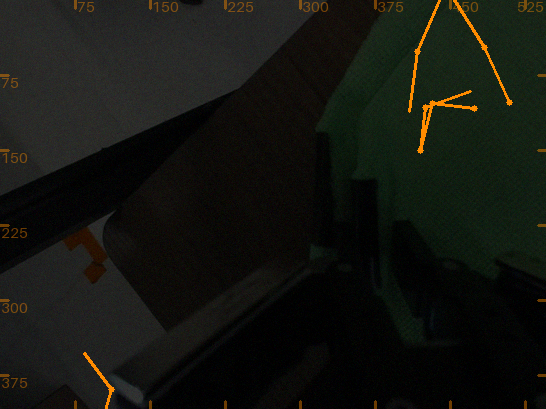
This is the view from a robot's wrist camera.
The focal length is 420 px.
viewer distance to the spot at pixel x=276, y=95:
7.2 in
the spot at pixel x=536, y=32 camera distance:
5.6 in
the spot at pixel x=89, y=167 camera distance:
7.9 in
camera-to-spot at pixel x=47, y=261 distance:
51.8 in
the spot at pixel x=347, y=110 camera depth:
6.7 in
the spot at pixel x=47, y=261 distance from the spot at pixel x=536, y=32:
55.9 in
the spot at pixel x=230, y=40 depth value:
35.1 in
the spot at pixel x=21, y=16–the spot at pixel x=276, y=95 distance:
45.4 in
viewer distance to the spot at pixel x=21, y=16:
42.2 in
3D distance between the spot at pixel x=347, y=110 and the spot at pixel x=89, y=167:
4.8 in
